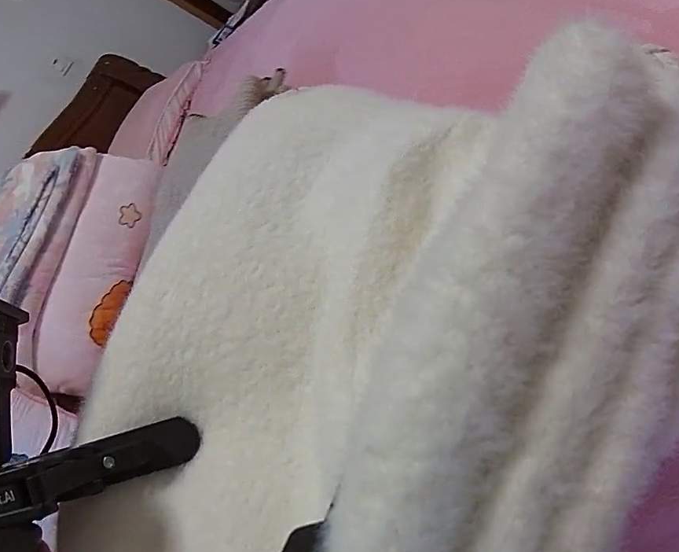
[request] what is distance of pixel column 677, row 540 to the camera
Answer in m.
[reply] In this image, the depth of pixel column 677, row 540 is roughly 0.141 m.
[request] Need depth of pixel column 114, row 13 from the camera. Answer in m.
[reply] The range from the camera to pixel column 114, row 13 is 1.828 m.
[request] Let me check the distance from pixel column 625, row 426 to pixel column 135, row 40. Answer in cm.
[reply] Pixel column 625, row 426 and pixel column 135, row 40 sit about 236.8 cm from each other.
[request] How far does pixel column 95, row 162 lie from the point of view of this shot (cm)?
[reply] The camera is separated from pixel column 95, row 162 by 107.7 cm.
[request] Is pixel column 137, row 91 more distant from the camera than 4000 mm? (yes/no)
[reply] No
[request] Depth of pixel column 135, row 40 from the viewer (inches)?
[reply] The depth of pixel column 135, row 40 is 74.3 in.
